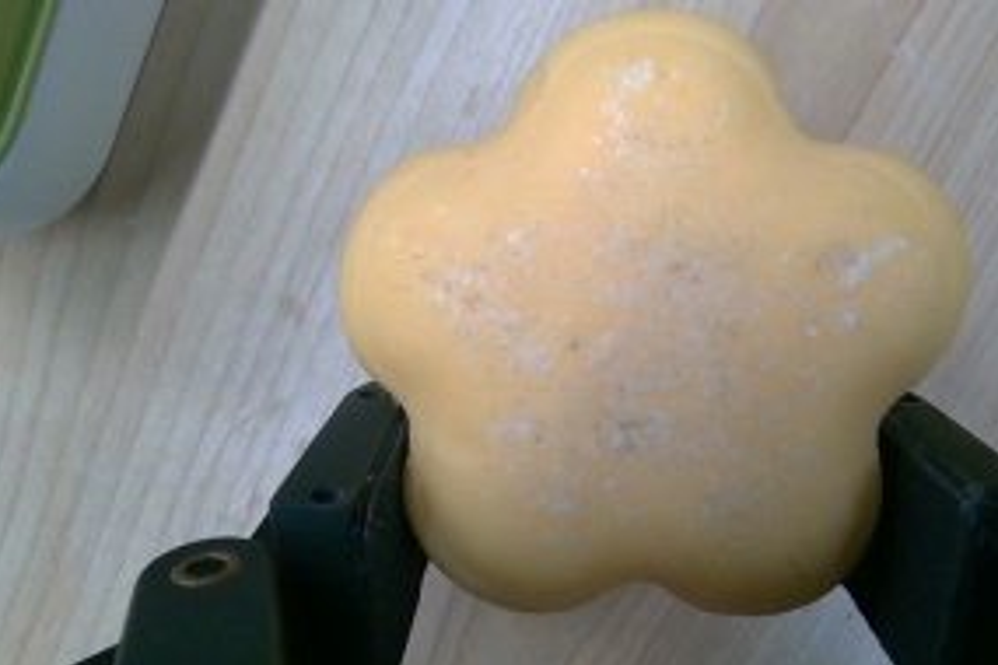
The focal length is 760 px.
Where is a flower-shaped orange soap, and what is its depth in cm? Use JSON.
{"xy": [656, 281], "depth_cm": 6.1}
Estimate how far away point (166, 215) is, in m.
0.123
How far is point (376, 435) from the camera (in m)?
0.077
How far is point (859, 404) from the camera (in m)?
0.064
